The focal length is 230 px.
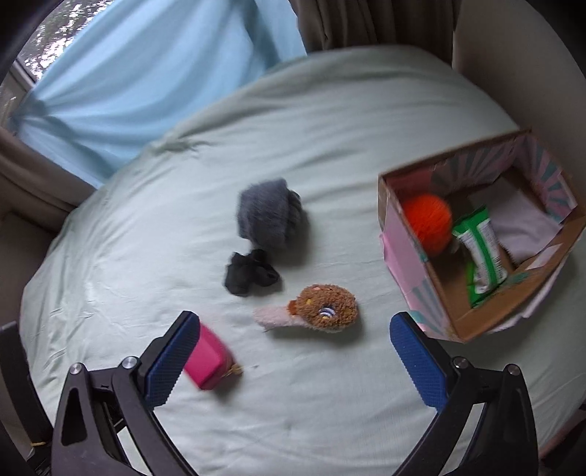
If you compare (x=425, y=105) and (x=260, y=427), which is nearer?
(x=260, y=427)

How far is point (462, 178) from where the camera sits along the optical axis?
22.3 cm

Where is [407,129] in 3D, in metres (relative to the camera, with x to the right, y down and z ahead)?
(0.203, -0.217, 0.322)

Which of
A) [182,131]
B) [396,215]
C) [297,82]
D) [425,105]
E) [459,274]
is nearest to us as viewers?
[396,215]

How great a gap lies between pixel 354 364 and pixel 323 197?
0.234 meters

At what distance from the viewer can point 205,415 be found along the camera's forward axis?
25.4 centimetres

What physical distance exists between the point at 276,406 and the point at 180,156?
0.576m

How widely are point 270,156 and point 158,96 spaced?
2.239 ft

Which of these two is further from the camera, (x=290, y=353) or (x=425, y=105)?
(x=425, y=105)

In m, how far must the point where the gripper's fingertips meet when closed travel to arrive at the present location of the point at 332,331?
0.130

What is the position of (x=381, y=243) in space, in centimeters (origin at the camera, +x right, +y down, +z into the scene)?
(11.6, -0.9, 27.9)

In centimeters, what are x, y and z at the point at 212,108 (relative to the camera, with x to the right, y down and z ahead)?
(-20.3, -35.8, 45.7)

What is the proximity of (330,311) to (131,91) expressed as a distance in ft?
3.275

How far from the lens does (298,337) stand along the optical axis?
0.881 feet

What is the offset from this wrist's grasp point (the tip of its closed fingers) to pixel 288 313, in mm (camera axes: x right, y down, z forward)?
(-7, 38, 130)

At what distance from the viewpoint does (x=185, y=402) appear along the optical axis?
0.268 meters

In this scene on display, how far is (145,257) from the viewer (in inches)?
15.71

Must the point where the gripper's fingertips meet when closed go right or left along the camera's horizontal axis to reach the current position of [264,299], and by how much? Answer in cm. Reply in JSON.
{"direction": "left", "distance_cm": 4.1}

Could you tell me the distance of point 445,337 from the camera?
0.519 ft

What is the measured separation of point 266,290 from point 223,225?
0.138 meters

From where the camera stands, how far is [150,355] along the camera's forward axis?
71mm

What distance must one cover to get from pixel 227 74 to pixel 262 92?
399 millimetres

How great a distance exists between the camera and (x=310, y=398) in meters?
0.234

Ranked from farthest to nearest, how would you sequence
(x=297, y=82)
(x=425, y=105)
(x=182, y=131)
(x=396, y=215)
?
(x=182, y=131)
(x=297, y=82)
(x=425, y=105)
(x=396, y=215)

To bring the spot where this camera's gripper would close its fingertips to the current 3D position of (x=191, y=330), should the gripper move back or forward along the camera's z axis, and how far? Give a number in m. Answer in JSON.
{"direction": "back", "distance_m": 0.028}

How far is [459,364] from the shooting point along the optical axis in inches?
2.37

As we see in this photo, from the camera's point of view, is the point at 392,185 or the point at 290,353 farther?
the point at 290,353
